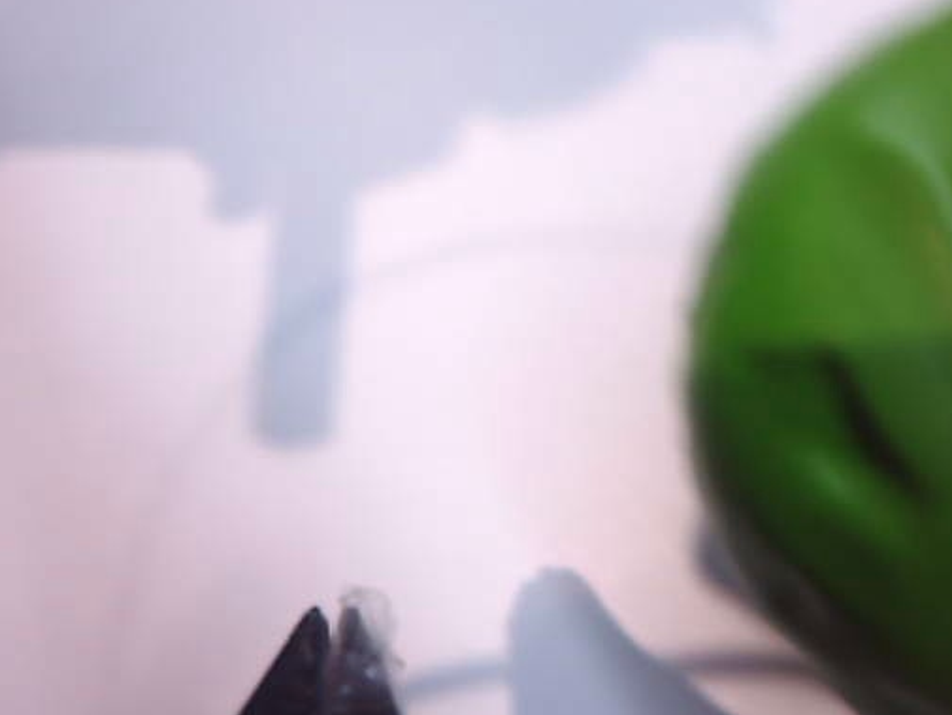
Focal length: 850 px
From the fingertips, how would one move along the gripper's axes to arrive at the green apple seen at (868, 482)? No need to be exact. Answer in a sentence.

To land the fingertips on the green apple seen at (868, 482), translate the gripper 5 centimetres right, 3 centimetres up and 1 centimetre back.

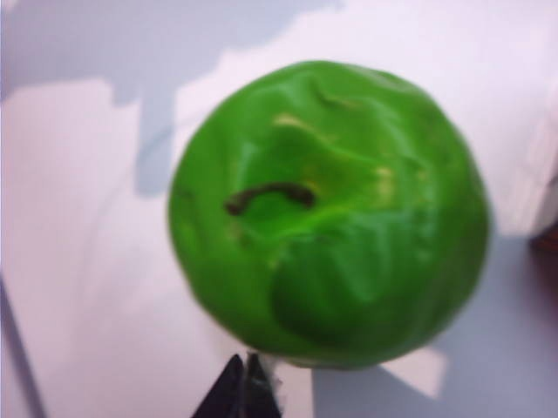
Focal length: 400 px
From the fingertips, how would one move along the gripper's axes to arrive at the apple seen at (328, 214)? No need to be exact. Answer in a sentence.

To land the fingertips on the apple seen at (328, 214), translate the gripper 2 centimetres right, 4 centimetres up and 0 centimetres forward.

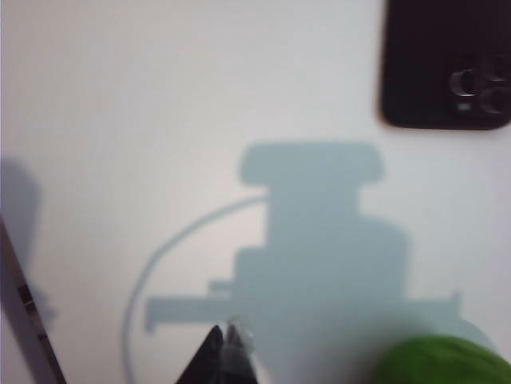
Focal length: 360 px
From the fingertips, how would one move along the gripper's axes to arrive at the apple seen at (443, 362)? No need to be exact. Answer in a sentence.

To land the fingertips on the apple seen at (443, 362), translate the gripper 9 centimetres right, 8 centimetres down and 4 centimetres forward.

